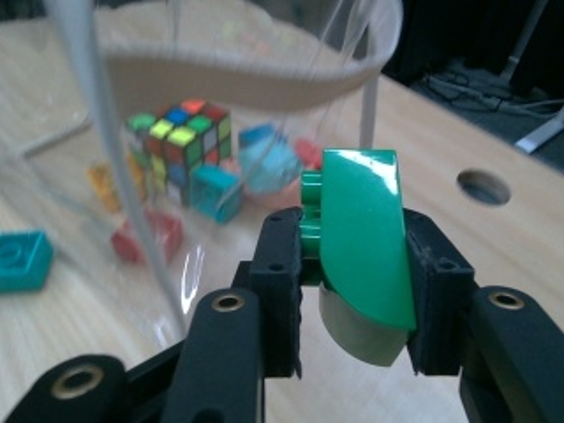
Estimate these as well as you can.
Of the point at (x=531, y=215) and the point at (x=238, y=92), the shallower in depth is the point at (x=238, y=92).
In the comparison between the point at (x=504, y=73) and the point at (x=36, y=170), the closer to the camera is the point at (x=36, y=170).
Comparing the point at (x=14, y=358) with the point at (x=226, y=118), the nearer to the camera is the point at (x=14, y=358).
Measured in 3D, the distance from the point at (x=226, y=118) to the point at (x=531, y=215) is 0.27 m.
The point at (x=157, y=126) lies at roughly 0.27 m from the camera.
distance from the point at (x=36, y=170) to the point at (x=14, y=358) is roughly 0.16 m
